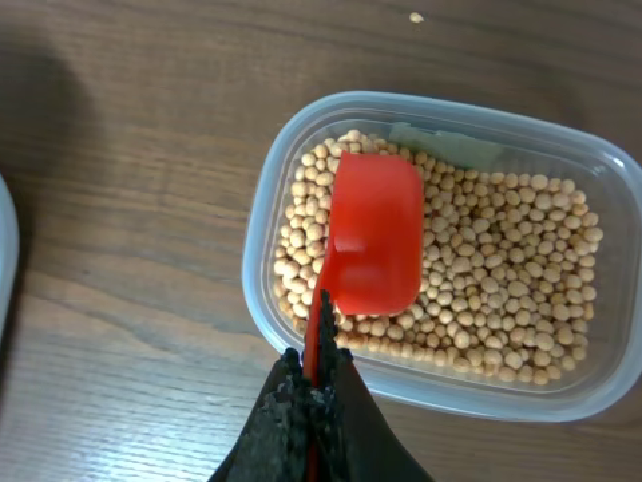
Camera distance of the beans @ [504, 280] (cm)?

19.8

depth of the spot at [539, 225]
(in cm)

20.2

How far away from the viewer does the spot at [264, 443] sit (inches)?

2.6

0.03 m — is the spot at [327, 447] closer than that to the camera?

Nope.

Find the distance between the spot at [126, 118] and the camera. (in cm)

24.8

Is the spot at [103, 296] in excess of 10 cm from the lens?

Yep.

